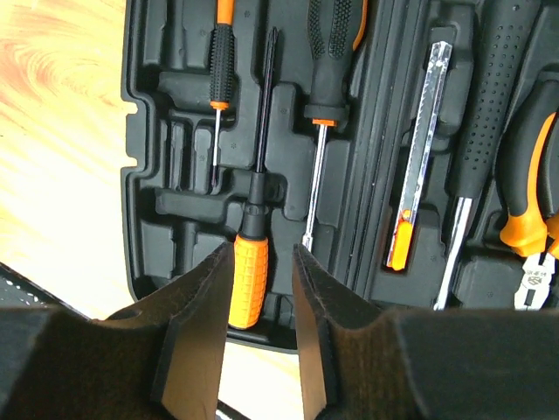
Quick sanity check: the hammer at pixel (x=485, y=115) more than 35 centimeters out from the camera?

No.

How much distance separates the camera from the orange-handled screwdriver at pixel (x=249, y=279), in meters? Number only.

0.21

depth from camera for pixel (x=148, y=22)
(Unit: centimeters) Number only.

20

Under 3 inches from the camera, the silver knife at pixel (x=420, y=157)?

No.

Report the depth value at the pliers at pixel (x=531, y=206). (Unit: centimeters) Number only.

18

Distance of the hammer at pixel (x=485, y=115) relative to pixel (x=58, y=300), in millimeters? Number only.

341

